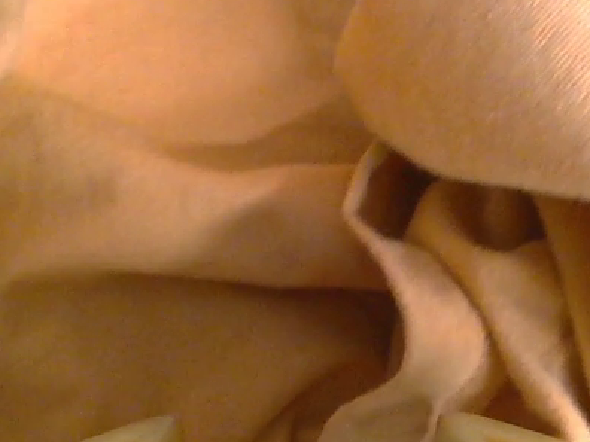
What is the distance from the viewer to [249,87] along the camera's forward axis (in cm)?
12.2

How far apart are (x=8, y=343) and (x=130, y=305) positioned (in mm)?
23

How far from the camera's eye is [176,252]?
4.25 inches

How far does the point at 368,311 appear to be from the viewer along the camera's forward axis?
0.12 meters

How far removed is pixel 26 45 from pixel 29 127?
0.64 inches

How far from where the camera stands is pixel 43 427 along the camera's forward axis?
0.352 feet

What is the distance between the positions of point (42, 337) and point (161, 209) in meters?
0.03

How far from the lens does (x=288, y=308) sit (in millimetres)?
117

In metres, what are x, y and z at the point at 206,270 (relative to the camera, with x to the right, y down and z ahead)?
(-0.017, 0.009, 0.111)

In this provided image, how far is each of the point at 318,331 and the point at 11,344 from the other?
58 mm

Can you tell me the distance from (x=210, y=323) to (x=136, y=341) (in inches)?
0.58

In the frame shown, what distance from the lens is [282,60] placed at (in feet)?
0.40

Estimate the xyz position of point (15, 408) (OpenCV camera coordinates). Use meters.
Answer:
(-0.052, 0.035, 0.107)

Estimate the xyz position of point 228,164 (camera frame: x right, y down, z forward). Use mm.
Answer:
(-13, -11, 117)

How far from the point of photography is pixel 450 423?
8.5 cm

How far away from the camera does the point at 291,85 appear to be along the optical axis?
0.401 feet

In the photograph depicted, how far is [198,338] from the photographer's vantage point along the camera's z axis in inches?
4.48

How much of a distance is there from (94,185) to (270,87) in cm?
4.1
